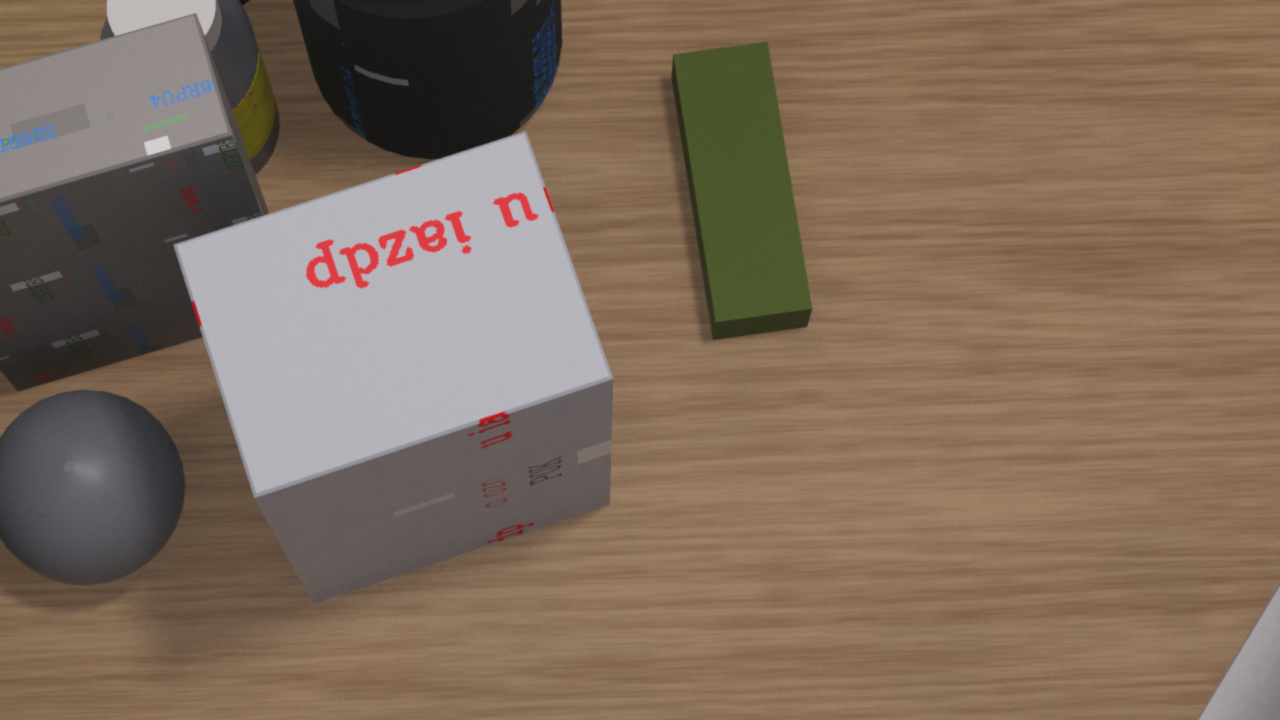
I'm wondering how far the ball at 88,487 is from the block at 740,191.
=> 213 millimetres or so.
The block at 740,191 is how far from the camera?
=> It's roughly 880 millimetres from the lens.
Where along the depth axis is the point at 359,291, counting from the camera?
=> The depth is 729 millimetres.
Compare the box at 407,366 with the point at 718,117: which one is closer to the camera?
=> Closer: the box at 407,366
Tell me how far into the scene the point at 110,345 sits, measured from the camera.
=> Approximately 867 millimetres.
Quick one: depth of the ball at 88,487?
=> Looks like 820 millimetres.
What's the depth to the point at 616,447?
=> Roughly 882 millimetres from the viewpoint.
